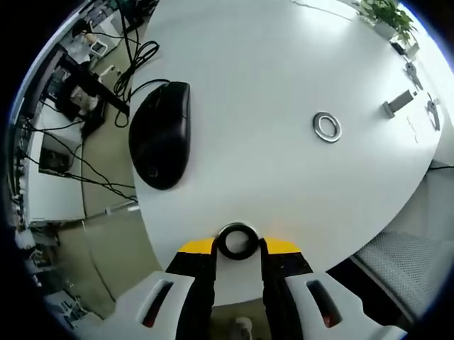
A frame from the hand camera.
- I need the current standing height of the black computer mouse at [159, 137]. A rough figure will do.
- 3 centimetres
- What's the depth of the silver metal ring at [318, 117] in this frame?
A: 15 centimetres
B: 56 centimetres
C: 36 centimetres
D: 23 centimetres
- A
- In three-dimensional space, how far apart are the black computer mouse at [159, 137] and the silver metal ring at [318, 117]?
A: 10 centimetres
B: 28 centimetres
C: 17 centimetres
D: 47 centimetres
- C
